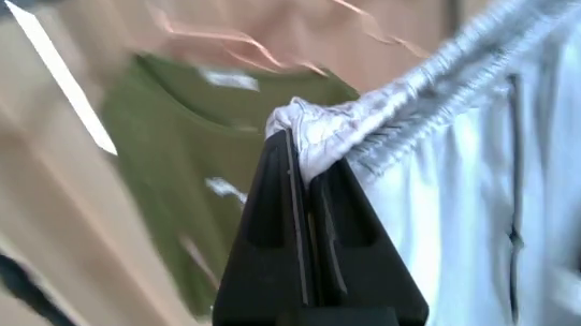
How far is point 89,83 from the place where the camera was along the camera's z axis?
1.749ft

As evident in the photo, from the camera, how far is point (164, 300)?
847 mm

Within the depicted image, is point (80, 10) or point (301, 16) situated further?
point (301, 16)

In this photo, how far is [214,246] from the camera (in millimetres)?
620

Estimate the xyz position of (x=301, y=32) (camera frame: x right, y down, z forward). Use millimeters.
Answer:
(19, -247, 670)

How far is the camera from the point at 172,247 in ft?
2.191

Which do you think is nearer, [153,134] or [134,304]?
[153,134]

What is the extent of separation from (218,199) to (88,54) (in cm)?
29.5

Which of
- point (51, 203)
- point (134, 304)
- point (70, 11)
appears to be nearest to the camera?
point (70, 11)

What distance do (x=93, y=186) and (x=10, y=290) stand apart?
0.233 meters

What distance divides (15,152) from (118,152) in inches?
7.45

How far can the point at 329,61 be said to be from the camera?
2.388 feet

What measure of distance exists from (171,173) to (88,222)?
290 millimetres

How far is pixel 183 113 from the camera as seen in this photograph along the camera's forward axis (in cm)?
44.5

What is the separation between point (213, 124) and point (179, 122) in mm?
52

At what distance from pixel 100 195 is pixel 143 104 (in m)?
0.286

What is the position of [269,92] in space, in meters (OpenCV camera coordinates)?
(-0.024, -0.077, 0.388)

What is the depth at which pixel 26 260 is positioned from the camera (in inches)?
24.35

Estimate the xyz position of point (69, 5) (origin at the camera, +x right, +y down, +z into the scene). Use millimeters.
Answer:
(-316, -224, 484)

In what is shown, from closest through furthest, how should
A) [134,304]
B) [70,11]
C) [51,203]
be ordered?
[70,11] < [51,203] < [134,304]

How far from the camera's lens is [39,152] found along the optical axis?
589 mm

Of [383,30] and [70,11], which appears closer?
[70,11]

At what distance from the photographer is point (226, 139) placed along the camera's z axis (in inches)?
17.52
